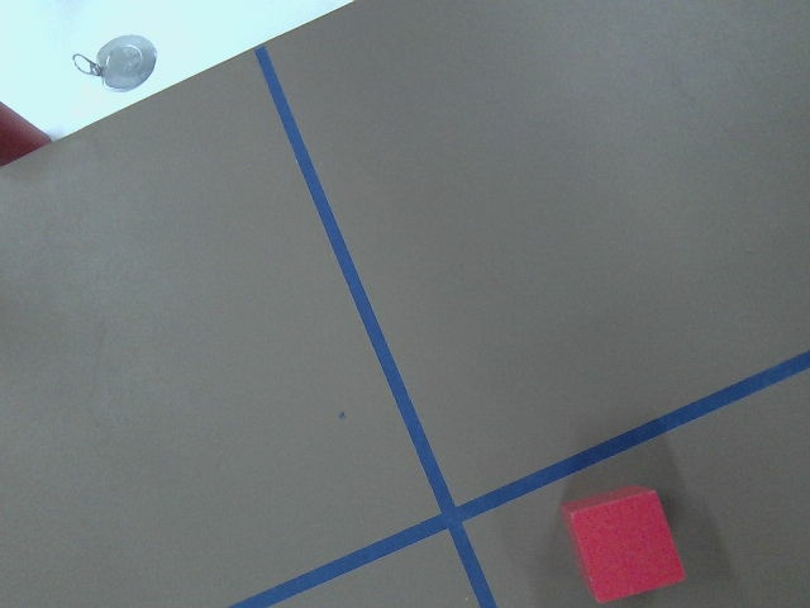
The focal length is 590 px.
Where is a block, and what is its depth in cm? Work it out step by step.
Pixel: (622, 544)
Opposite edges: (579, 557), (670, 526)
Apparent size = sqrt((670 - 579)**2 + (557 - 526)**2) = 96 px
Physical size ~ 5.4 cm
Distance = focal length * physical size / apparent size = 590 * 5.4 / 96 = 33.2 cm
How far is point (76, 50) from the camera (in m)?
0.618
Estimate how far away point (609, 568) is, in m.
0.329
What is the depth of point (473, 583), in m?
0.383
